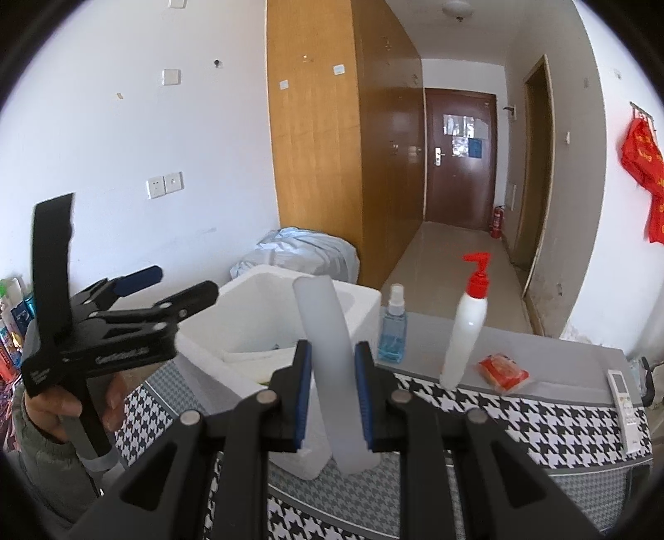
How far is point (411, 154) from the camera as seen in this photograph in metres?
2.279

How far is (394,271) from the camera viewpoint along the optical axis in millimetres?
2248

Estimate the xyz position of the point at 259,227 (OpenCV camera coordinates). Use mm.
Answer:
(-444, -341, 1493)

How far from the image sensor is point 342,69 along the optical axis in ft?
3.217

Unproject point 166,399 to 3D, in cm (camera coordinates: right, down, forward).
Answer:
(-26.7, 18.8, 31.4)

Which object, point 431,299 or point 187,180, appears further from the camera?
point 431,299

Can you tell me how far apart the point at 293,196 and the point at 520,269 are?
233.2 cm

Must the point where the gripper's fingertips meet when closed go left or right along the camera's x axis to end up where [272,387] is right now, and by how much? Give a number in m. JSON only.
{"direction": "left", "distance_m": 0.023}

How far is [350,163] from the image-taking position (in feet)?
4.085

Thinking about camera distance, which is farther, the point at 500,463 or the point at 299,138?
the point at 299,138

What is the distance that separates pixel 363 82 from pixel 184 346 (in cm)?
145.3

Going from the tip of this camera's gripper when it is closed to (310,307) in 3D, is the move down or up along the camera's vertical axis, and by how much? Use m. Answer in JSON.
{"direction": "up", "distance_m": 0.024}

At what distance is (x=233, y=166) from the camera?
1191mm

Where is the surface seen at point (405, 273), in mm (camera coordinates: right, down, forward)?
(653, -82, 2203)

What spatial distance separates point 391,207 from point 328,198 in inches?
26.64

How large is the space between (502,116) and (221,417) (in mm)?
3935

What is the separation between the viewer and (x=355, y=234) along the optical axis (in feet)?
4.713

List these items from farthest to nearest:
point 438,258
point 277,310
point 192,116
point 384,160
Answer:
point 438,258, point 384,160, point 192,116, point 277,310

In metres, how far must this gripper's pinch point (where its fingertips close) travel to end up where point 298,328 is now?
0.193

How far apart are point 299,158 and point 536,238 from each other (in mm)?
2373

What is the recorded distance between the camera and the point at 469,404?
292 mm

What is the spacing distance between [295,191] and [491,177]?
2.917 meters

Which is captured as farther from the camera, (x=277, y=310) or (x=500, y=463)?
(x=277, y=310)

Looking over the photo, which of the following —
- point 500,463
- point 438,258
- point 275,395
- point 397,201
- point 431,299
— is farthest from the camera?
point 438,258

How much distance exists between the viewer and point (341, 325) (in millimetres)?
126

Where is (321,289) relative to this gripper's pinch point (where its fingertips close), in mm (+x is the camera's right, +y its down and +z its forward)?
(-7, -33, 7)

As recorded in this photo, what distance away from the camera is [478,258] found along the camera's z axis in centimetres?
25.0
